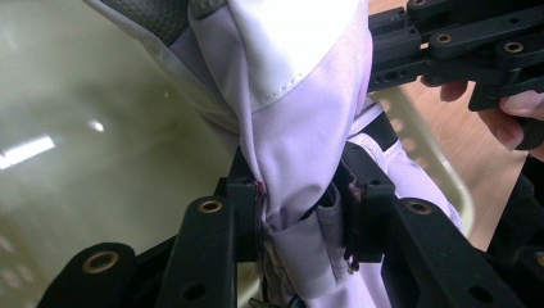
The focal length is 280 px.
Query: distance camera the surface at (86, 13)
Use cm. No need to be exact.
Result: 20
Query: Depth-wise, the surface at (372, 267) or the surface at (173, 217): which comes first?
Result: surface at (372, 267)
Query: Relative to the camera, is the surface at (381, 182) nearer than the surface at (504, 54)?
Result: yes
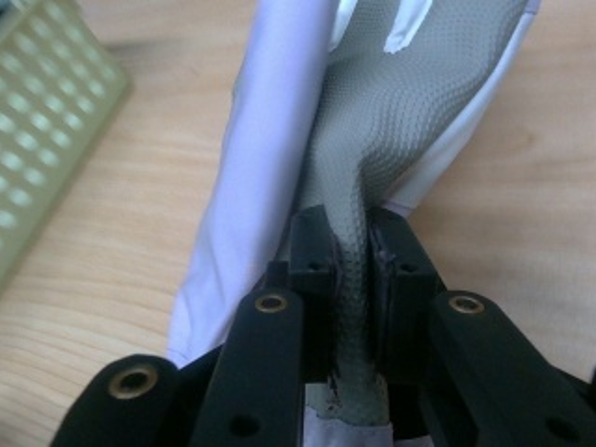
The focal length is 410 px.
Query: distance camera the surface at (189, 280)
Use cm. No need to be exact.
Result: 18
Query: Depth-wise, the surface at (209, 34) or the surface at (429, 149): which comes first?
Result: surface at (429, 149)
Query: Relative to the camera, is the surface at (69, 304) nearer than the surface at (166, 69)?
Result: yes
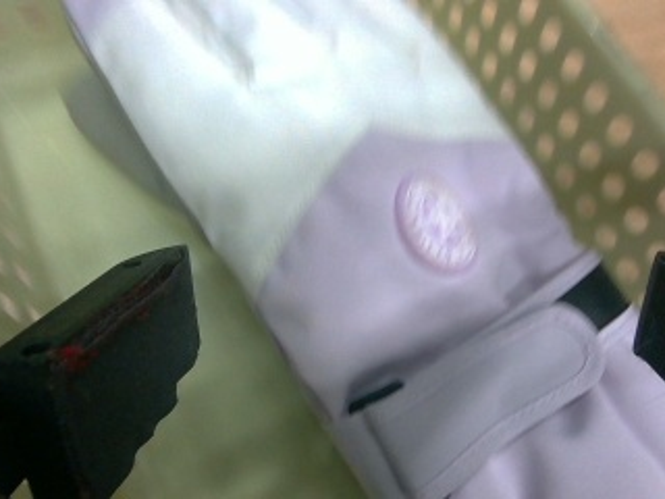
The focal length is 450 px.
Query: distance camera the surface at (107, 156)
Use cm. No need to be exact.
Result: 18
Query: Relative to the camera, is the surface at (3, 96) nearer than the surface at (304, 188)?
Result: no
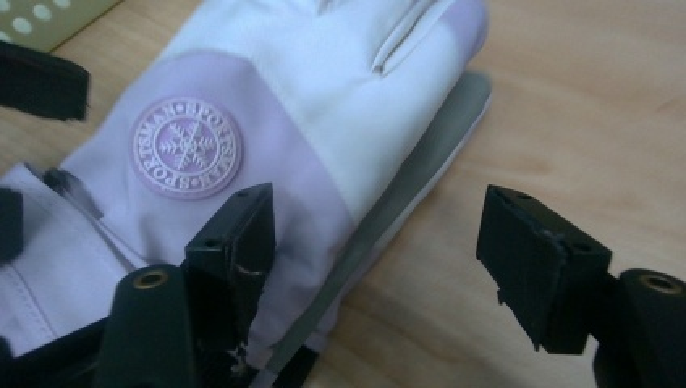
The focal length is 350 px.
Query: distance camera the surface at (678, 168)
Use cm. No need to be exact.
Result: 15
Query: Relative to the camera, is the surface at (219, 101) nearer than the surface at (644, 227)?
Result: yes
